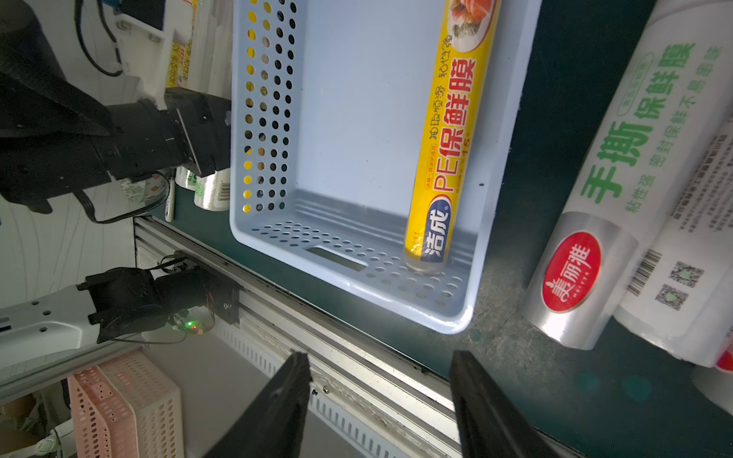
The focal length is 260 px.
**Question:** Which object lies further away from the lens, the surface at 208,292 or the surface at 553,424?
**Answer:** The surface at 208,292 sits farther back.

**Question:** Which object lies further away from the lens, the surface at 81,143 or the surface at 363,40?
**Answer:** The surface at 363,40 sits farther back.

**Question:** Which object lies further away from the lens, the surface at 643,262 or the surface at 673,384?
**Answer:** The surface at 673,384 sits farther back.

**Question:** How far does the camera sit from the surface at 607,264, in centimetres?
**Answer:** Estimated at 15 cm.

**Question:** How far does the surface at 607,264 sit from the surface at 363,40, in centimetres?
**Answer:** roughly 27 cm

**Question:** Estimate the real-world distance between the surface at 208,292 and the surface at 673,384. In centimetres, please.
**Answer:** roughly 56 cm

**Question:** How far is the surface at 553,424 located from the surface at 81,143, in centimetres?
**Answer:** My estimate is 43 cm.

